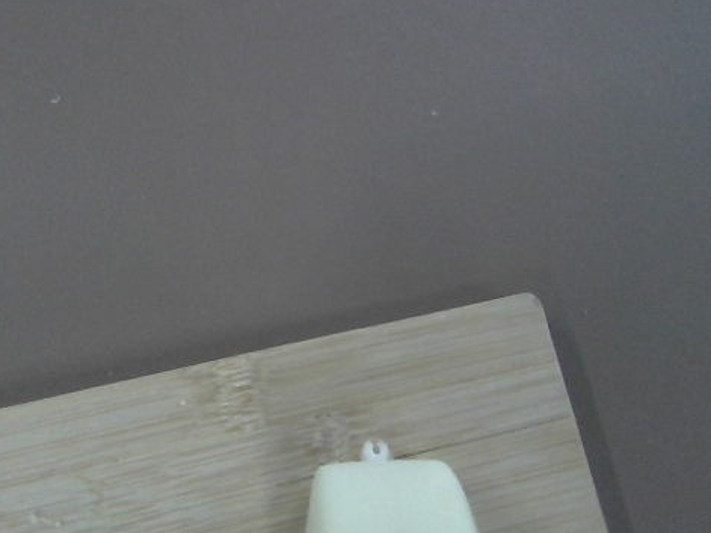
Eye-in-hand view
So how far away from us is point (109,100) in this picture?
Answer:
21.0 cm
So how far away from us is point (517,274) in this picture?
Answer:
21.2 cm
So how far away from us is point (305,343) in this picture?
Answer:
18.4 cm
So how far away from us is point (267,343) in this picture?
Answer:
20.1 cm
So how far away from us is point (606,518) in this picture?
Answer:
20.1 cm
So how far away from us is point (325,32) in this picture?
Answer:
22.0 cm
